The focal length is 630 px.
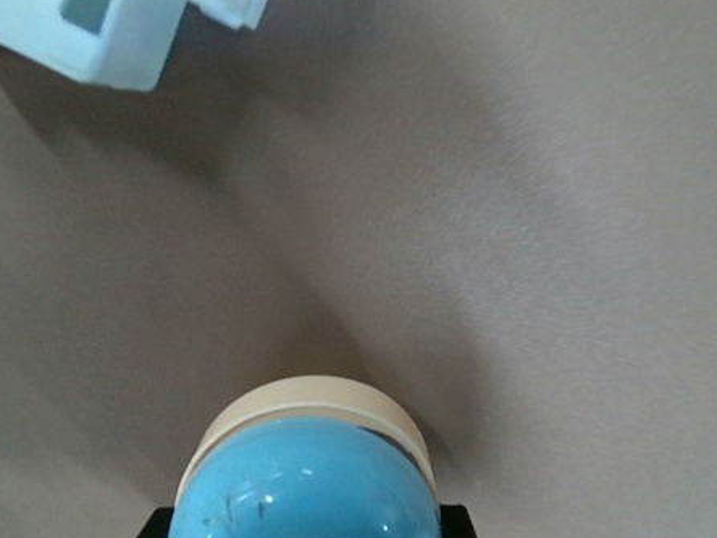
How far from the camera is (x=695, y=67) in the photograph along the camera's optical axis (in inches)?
5.64

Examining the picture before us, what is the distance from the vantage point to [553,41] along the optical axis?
14.2 centimetres

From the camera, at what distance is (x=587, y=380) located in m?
0.159

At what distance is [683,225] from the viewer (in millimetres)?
151

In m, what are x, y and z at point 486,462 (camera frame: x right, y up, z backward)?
(0.034, -0.052, -0.164)

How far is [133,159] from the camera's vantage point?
14.7cm

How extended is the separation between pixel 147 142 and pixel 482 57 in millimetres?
79

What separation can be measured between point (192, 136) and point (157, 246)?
0.028 meters

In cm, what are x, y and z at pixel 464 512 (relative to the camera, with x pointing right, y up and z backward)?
(2.5, -5.8, -14.6)

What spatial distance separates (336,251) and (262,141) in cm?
3.1

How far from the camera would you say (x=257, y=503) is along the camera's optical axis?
111 mm

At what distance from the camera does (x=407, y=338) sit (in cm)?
15.7

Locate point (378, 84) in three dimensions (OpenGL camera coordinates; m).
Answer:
(0.004, 0.041, -0.144)

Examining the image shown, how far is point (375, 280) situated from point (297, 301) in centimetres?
2.0

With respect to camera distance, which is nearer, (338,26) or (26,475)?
(338,26)

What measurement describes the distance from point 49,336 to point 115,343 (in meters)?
0.017

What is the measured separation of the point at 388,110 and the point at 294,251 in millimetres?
39

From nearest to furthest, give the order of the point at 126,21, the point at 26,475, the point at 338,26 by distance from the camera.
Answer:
1. the point at 126,21
2. the point at 338,26
3. the point at 26,475

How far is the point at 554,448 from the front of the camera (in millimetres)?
163

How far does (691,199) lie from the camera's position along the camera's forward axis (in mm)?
149

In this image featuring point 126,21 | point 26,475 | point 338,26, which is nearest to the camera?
point 126,21

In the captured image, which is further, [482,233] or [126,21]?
[482,233]
